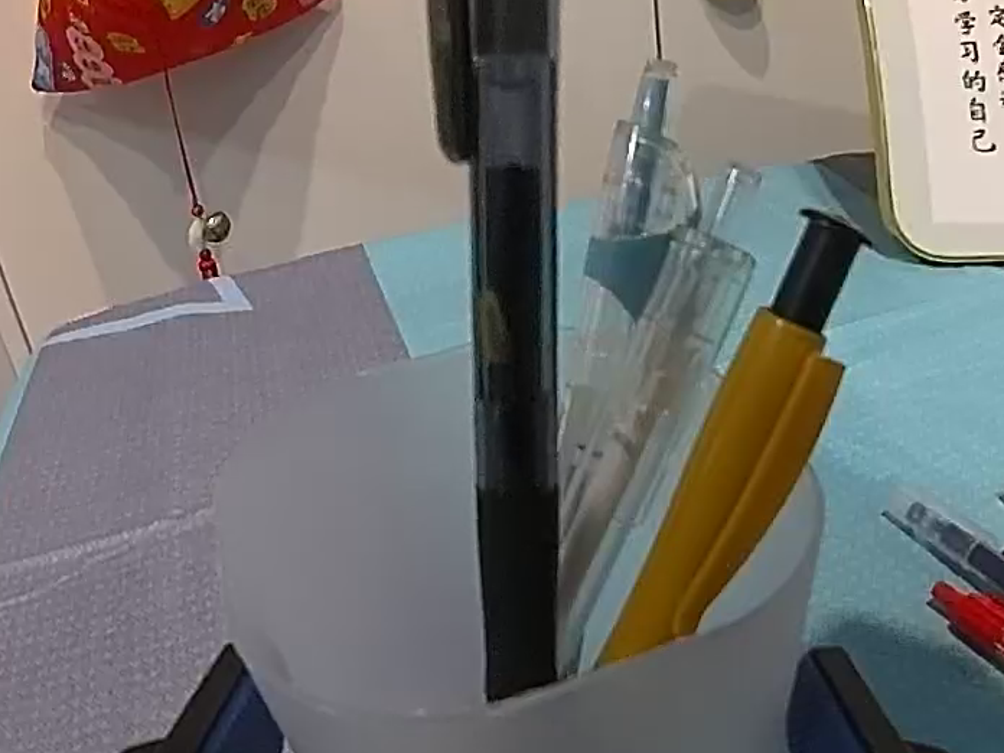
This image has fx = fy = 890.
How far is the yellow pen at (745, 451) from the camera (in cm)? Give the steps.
Real span ~ 1.3 cm
Edges: (699, 431), (800, 475)
Span in pixels = sqrt((800 - 699)**2 + (475 - 431)**2) = 110 px
Depth = focal length * real span / span in pixels = 890 * 1.3 / 110 = 10.5 cm
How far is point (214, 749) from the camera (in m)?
0.089
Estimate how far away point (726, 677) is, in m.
0.087
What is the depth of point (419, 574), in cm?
13.5
